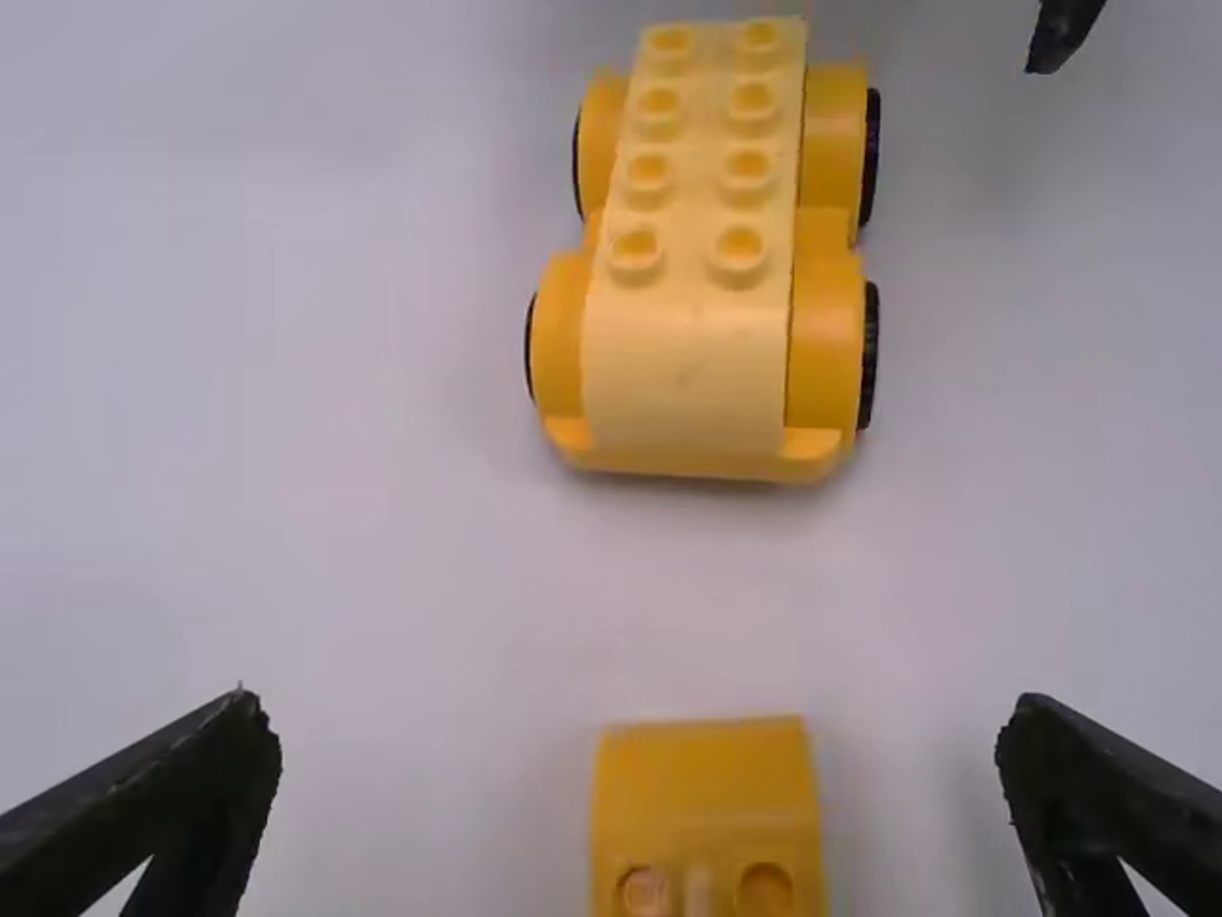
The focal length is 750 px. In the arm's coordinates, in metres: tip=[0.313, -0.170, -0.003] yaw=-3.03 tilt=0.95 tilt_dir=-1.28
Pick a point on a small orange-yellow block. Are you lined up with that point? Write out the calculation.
Small orange-yellow block: pixel (703, 793)
Going straight down, the gripper lands at: (656, 750)
Offset right in the picture ≈ 0.006 m
Offset up in the picture ≈ -0.006 m
Picture right, in the arm's axes = (cos(yaw), sin(yaw)) = (cos(-3.03), sin(-3.03)) = (-0.994, -0.111)
Picture up, in the arm's axes = (-sin(yaw), cos(yaw)) = (0.111, -0.994)
Move = offset right · picture right + offset up · picture up = 0.006 · (-0.994, -0.111) + (-0.006) · (0.111, -0.994) = (-0.007, 0.005) m
Goal = tip + move = (0.313, -0.170) + (-0.007, 0.005) = (0.306, -0.165) m
Distance to move = √((-0.007)² + 0.005²) = 0.009 m
Lined up (within 0.02 m)? 0.009 < 0.02, so yes
